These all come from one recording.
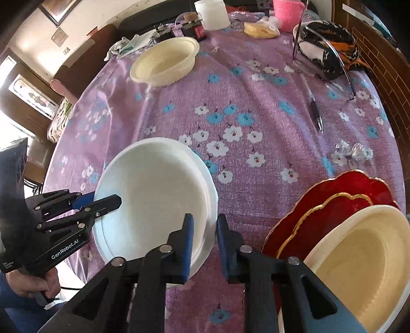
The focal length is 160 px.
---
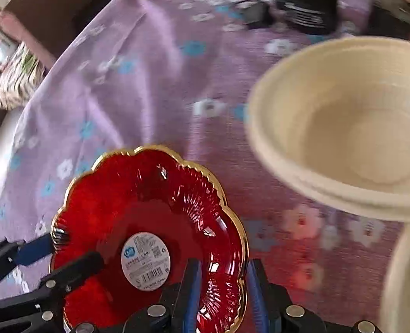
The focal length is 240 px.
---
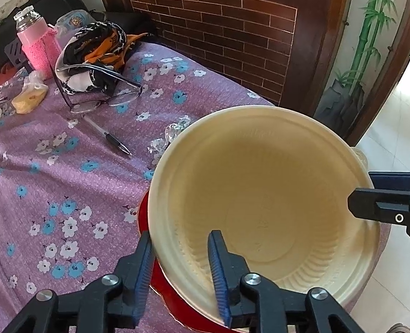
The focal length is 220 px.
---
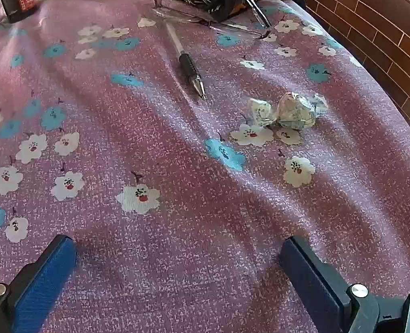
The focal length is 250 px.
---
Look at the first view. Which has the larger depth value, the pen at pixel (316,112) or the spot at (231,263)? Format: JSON {"result": "pen at pixel (316,112)"}
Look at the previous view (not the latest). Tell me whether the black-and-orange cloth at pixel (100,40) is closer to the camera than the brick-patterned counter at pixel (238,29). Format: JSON {"result": true}
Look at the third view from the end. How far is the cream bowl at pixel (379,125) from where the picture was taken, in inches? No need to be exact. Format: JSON {"result_in": 5}
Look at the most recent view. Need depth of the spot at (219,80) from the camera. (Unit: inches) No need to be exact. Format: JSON {"result_in": 7}
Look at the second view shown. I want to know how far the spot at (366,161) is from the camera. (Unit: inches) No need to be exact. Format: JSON {"result_in": 5}
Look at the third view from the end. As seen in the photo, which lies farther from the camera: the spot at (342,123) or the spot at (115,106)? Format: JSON {"result": "spot at (115,106)"}
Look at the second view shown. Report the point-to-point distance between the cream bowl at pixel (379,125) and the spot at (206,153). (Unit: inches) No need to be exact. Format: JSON {"result_in": 5}
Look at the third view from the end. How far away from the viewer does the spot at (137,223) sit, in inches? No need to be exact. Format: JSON {"result_in": 7}
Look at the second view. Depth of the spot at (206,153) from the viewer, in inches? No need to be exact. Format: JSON {"result_in": 7}
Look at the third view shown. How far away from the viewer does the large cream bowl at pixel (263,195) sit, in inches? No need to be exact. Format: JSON {"result_in": 7}
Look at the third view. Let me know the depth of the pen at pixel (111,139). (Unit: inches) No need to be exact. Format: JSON {"result_in": 11}
